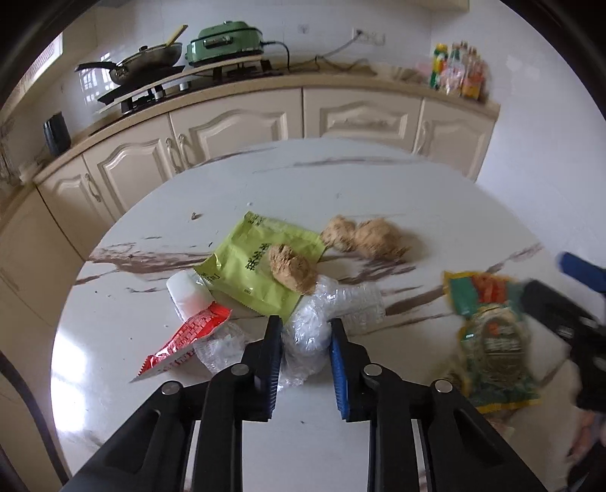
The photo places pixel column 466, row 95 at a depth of 22.6 inches.
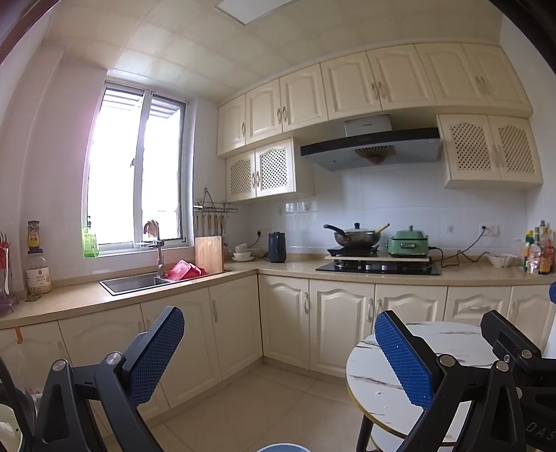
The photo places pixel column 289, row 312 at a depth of 57.0 inches.
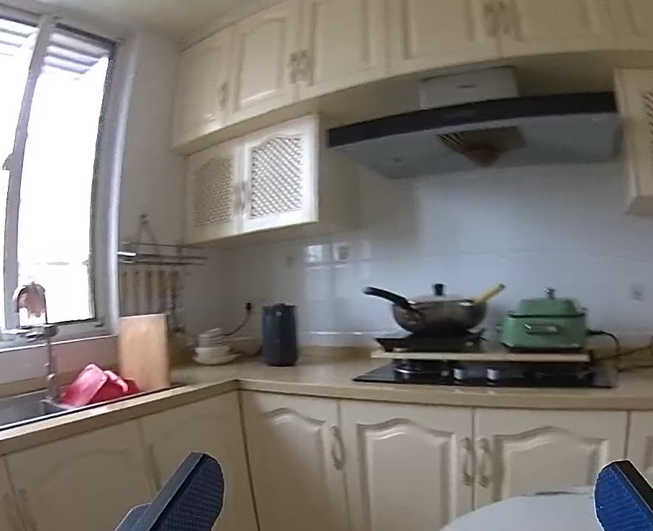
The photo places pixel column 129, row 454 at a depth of 43.3 inches.
